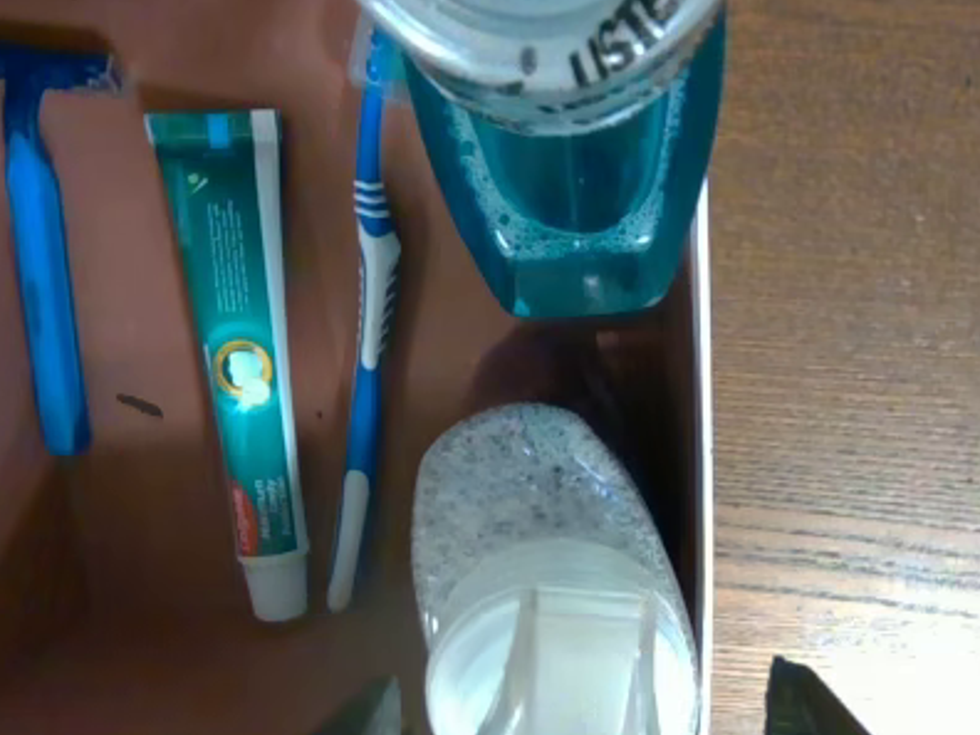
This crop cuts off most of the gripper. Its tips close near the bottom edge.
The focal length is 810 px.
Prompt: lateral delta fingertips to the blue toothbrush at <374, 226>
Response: 49 mm left

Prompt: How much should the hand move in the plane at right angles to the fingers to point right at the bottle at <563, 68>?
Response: 1 mm right, then 70 mm up

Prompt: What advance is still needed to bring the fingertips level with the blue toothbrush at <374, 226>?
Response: 148 mm

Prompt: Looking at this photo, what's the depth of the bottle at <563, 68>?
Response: 55 mm

